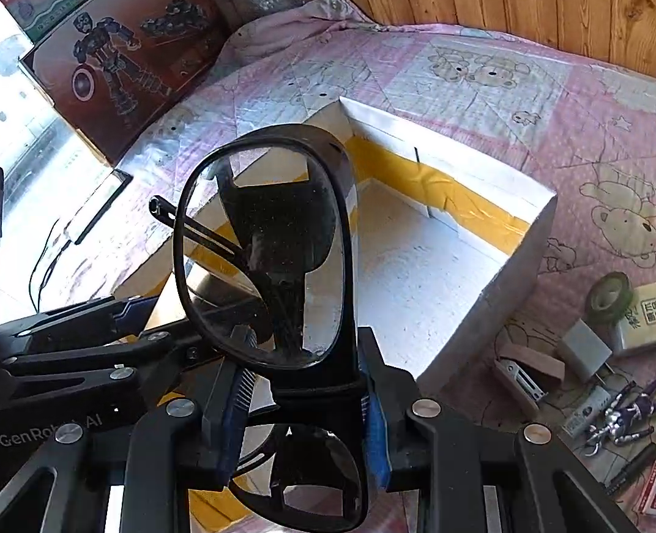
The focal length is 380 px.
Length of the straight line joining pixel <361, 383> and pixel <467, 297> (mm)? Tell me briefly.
251 mm

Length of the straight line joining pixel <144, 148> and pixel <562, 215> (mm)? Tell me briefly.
728 mm

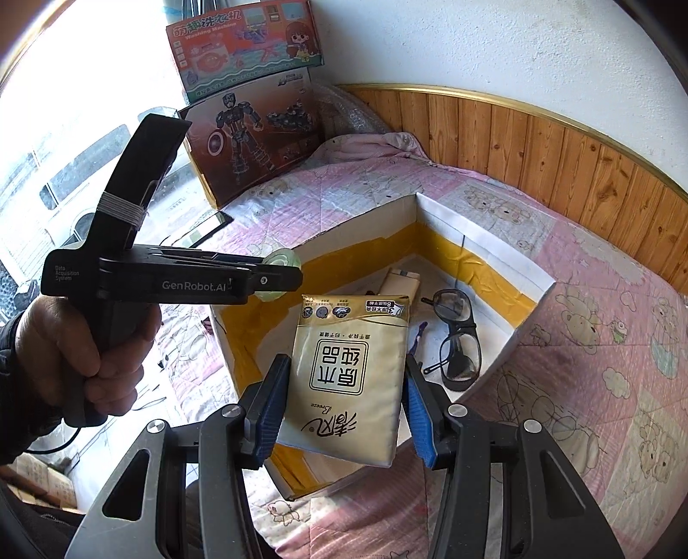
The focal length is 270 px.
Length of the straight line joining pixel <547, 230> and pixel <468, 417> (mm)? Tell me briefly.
548 mm

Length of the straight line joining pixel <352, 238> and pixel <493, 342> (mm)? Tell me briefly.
228 mm

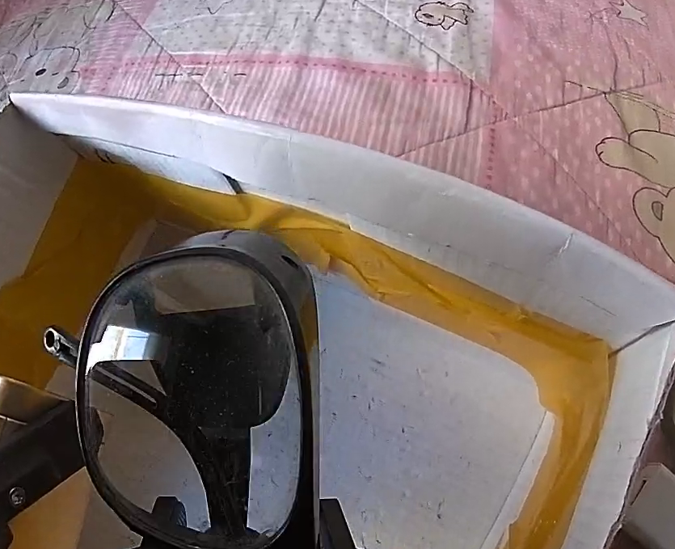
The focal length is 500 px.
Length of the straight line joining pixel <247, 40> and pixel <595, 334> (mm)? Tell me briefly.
277 mm

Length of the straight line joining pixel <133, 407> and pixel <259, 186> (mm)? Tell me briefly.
82 mm

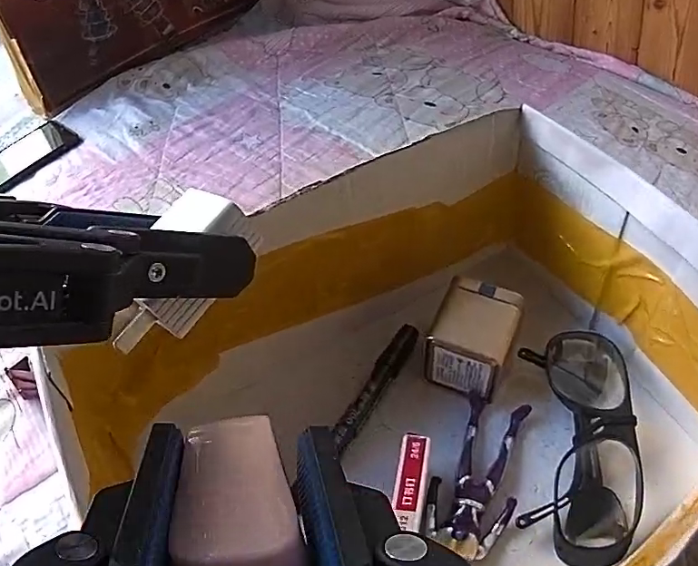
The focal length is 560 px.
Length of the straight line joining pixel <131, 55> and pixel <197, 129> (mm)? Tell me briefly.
241 mm

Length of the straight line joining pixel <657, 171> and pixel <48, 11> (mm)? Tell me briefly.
710 mm

